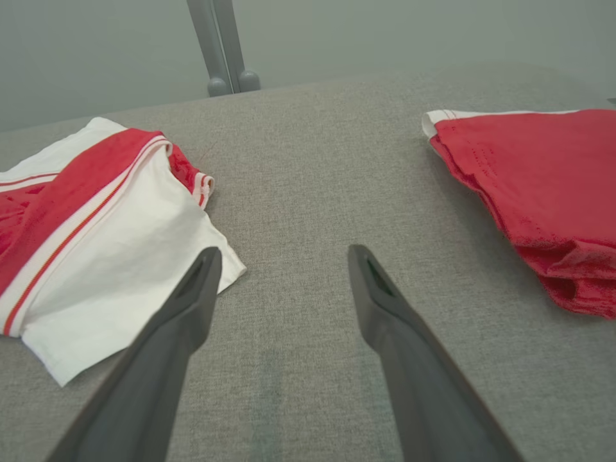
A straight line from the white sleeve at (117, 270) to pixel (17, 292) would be 5.9 cm long.
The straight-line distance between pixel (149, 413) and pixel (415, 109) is 30.5 cm.
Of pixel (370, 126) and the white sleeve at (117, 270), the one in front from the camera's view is the white sleeve at (117, 270).
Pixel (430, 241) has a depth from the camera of 20.6 cm.
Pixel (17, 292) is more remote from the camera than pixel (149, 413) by 10.3 cm.
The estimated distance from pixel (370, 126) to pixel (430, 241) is 12.3 cm.
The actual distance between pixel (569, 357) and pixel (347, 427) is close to 11.8 cm.
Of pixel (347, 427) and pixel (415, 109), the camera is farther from pixel (415, 109).
